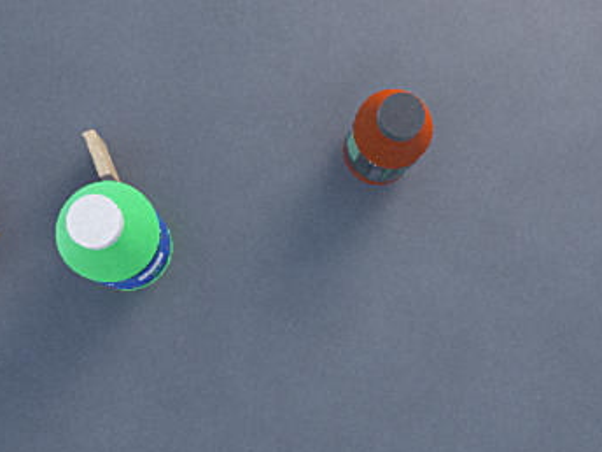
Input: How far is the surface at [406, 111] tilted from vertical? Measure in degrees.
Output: 90
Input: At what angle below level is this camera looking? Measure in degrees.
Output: 83
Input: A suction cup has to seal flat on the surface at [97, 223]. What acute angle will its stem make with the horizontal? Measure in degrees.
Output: 90
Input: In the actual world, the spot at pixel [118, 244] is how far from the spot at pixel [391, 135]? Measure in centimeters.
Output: 18.4
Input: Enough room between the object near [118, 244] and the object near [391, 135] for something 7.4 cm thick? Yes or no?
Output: Yes
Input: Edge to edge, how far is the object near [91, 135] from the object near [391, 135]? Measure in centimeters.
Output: 16.8
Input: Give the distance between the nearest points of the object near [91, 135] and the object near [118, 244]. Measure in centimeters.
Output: 1.4
